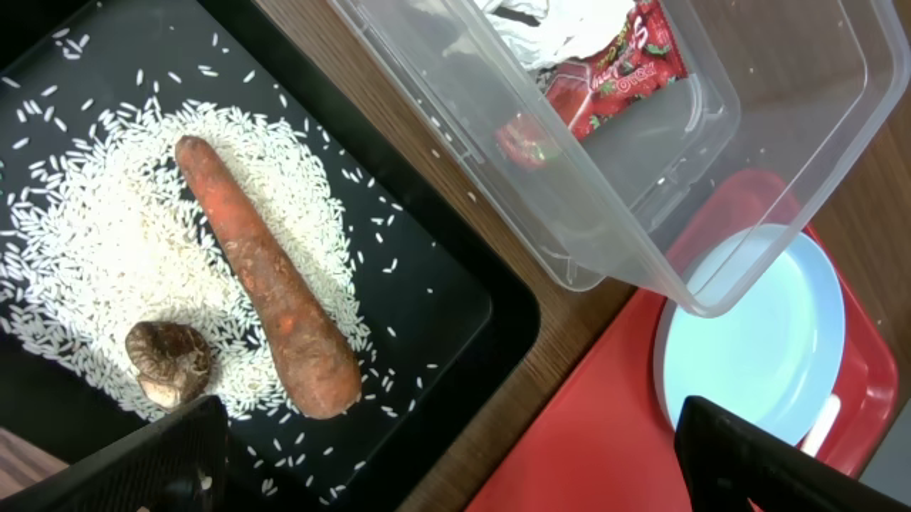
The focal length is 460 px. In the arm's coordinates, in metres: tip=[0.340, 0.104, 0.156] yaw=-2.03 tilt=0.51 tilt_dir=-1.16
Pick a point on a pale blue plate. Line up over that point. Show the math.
Pale blue plate: pixel (755, 357)
Where the gripper would land: (351, 296)
Gap right in the image ≈ 0.311 m
Gap up in the image ≈ -0.063 m
Image right, in the arm's axes = (cos(yaw), sin(yaw)) = (cos(-2.03), sin(-2.03)) = (-0.443, -0.896)
Image up, in the arm's axes = (-sin(yaw), cos(yaw)) = (0.896, -0.443)
Move = gap right × image right + gap up × image up = 0.311 × (-0.443, -0.896) + (-0.063) × (0.896, -0.443) = (-0.194, -0.251) m
Target = tip + move = (0.340, 0.104) + (-0.194, -0.251) = (0.146, -0.147) m
Length of the move = √((-0.194)² + (-0.251)²) = 0.317 m
Lined up to begin with (within 0.02 m)? 0.317 ≥ 0.02, so no
